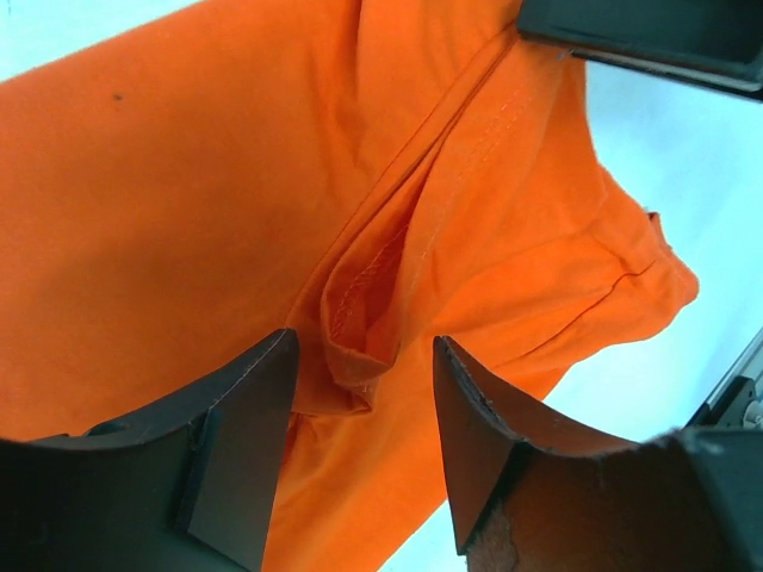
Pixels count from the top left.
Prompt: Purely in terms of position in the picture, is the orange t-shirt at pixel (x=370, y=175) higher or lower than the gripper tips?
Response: higher

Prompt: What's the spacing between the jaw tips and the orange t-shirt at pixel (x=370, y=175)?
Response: 2.5 inches

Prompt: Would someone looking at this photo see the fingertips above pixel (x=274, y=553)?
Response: yes

